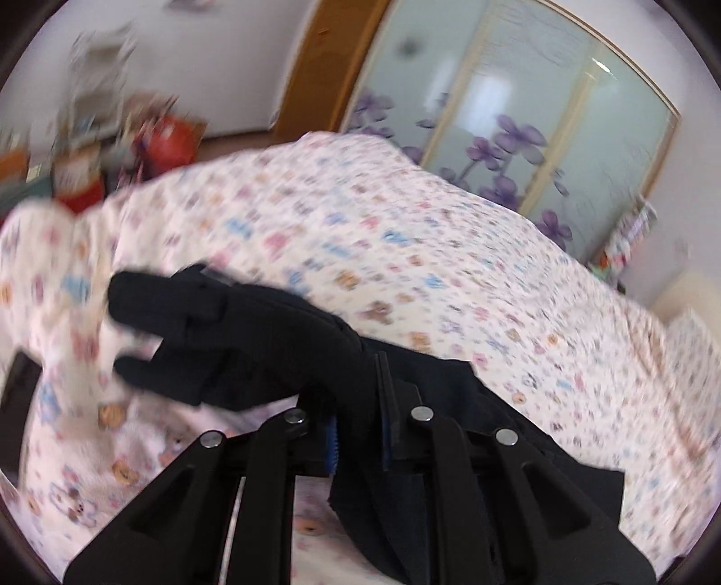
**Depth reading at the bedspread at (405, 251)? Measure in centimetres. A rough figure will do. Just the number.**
49

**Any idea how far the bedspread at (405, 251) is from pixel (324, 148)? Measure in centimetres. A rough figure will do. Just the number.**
41

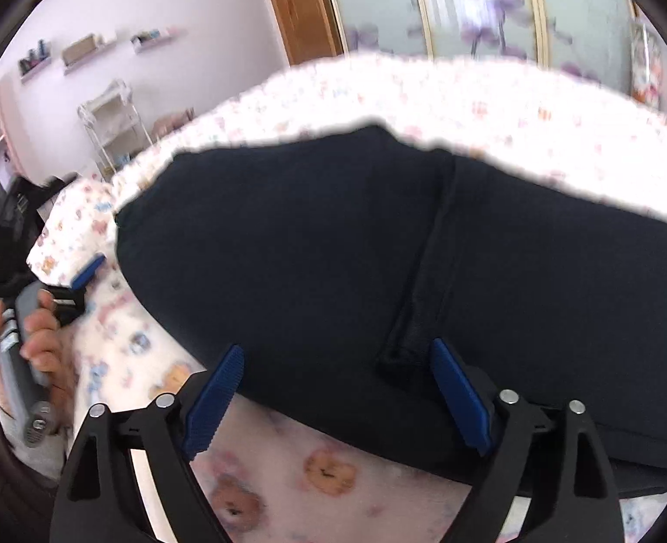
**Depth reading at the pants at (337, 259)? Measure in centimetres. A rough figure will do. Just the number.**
15

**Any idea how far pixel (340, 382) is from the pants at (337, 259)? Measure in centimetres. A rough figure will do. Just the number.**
7

